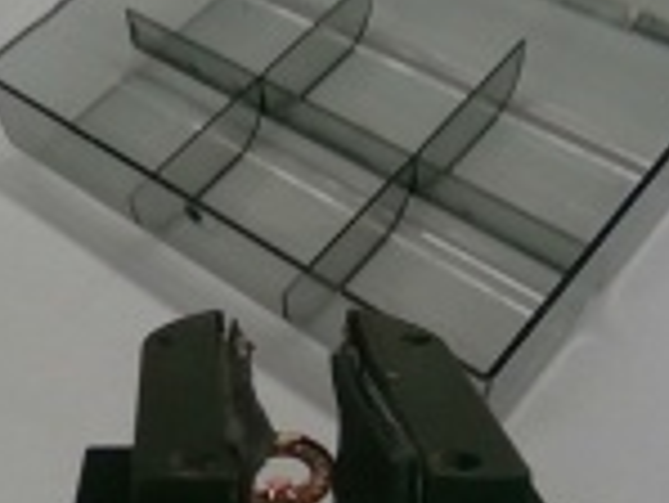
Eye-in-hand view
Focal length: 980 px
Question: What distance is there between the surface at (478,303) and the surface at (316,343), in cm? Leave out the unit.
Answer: 4.8

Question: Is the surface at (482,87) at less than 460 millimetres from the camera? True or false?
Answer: true

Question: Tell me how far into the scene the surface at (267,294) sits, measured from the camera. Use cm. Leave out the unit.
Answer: 28.4

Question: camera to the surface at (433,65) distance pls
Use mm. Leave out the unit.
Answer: 349

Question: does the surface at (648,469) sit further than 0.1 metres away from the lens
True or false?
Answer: true

